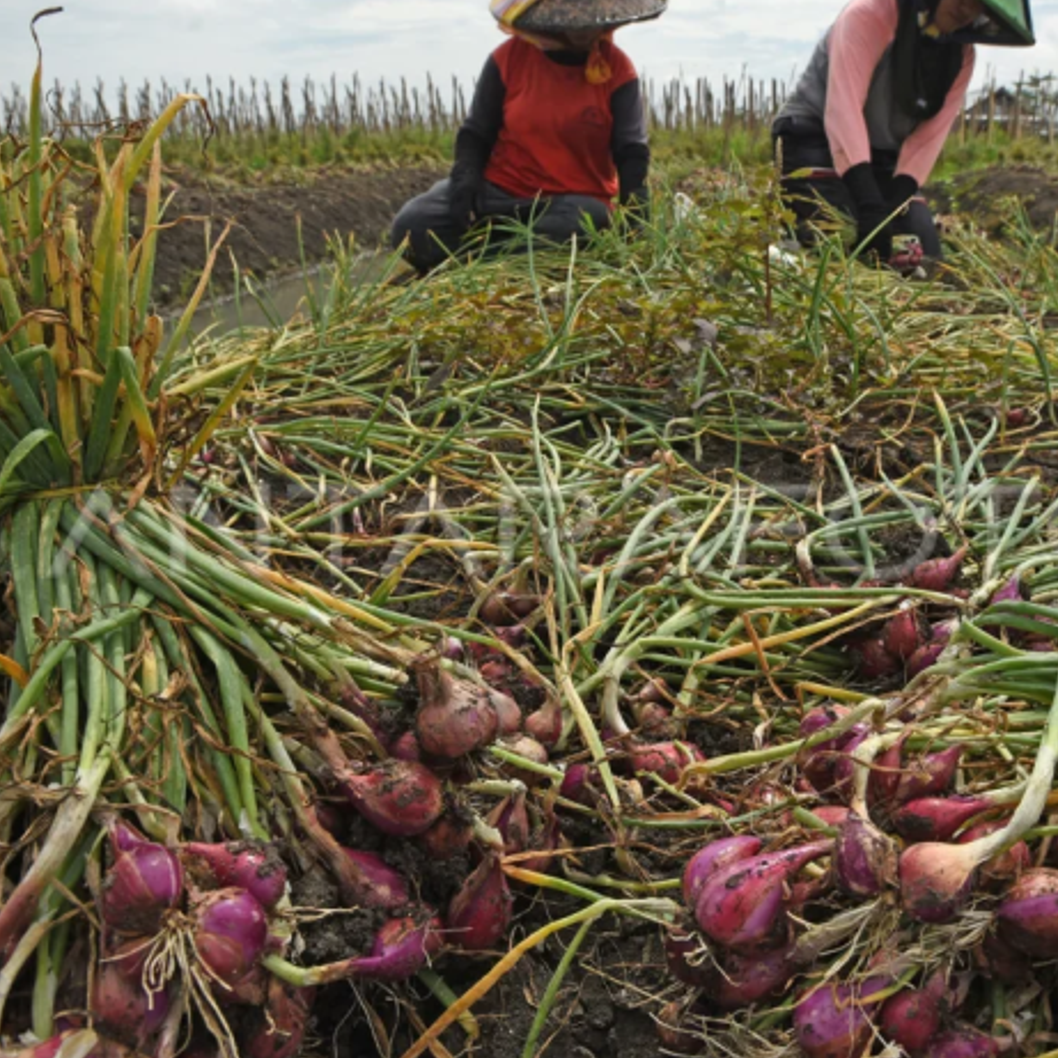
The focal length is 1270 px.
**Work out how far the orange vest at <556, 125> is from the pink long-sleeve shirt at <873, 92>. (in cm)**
About 76.7 cm

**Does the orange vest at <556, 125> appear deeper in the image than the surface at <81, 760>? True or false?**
True

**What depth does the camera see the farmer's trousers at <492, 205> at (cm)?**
About 322.3 cm

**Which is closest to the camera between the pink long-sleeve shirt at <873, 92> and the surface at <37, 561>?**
The surface at <37, 561>

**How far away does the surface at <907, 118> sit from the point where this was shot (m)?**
About 3.073 m

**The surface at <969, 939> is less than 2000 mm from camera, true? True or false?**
True

